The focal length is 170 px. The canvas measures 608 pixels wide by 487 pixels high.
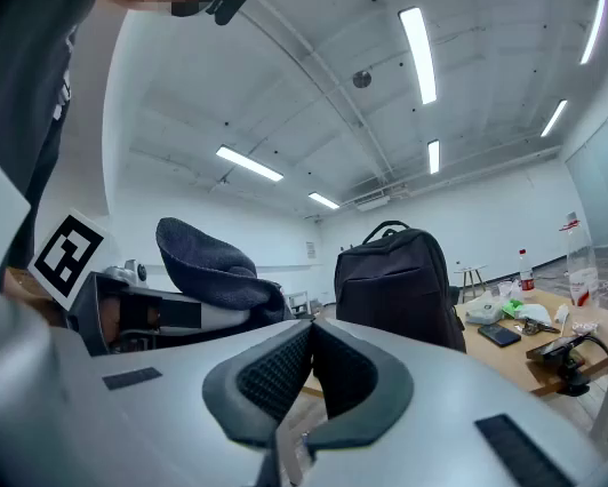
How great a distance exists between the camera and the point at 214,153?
2.77m

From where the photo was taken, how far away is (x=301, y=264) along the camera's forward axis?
16.801 feet

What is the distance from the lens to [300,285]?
4986mm

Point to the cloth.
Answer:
[208, 258]

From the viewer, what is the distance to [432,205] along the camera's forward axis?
12.559 feet

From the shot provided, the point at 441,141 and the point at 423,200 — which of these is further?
the point at 423,200

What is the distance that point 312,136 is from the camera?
2.84 meters

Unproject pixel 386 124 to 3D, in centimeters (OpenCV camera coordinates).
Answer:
(158.8, -230.7, 270.8)

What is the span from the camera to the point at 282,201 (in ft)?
15.11

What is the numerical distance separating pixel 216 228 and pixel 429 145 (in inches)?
170.15

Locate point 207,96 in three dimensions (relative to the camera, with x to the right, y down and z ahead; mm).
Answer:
(-1368, -2002, 1767)

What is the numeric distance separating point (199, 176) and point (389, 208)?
4847 millimetres

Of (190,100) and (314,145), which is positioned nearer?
(190,100)

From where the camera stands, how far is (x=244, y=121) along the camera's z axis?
91.25 inches

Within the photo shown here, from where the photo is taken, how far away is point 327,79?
1.77 meters

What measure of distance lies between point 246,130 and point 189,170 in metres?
1.38

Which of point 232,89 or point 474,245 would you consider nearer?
point 232,89

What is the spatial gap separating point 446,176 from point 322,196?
3277 millimetres
